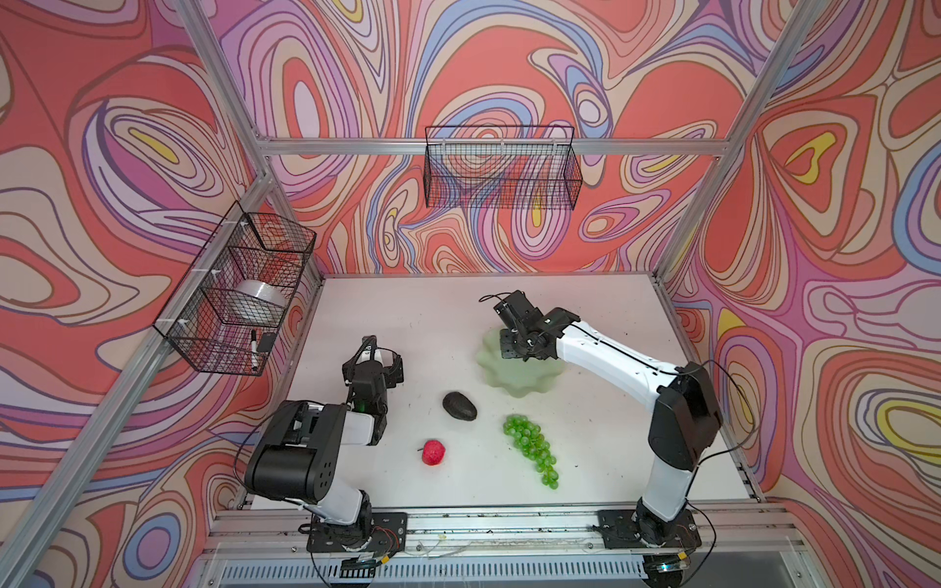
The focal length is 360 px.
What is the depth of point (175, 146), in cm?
67.9
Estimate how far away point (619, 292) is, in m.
1.21
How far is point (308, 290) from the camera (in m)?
1.23
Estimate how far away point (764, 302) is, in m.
0.82
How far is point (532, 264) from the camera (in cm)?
126.6
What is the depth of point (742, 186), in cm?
91.4
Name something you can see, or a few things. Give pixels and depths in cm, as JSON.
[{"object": "aluminium front rail", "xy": [240, 530], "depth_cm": 75.9}]
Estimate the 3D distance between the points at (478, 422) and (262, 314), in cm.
54.9
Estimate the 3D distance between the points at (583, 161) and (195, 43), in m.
0.91
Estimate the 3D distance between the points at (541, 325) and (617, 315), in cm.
61.8
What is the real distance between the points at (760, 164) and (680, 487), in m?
0.77
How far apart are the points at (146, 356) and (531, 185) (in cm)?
94.2
